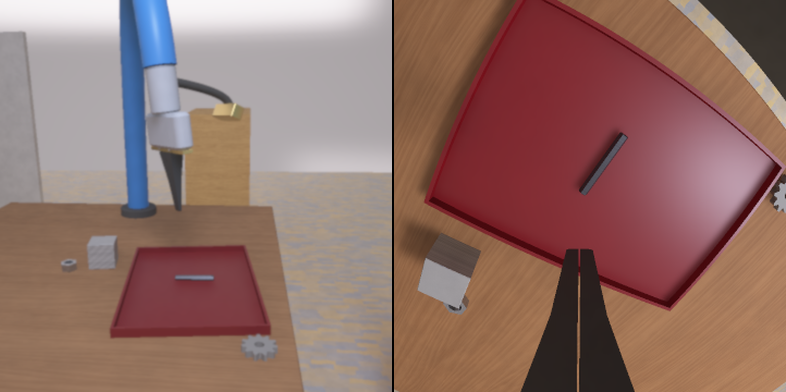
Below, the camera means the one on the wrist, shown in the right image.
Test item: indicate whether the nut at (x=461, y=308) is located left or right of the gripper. left
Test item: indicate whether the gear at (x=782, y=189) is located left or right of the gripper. right
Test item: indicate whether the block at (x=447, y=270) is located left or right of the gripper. left
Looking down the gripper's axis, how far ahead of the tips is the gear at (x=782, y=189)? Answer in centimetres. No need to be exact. 12
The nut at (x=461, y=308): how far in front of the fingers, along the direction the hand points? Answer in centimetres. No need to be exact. 9
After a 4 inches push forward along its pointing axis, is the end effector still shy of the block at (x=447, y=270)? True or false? False
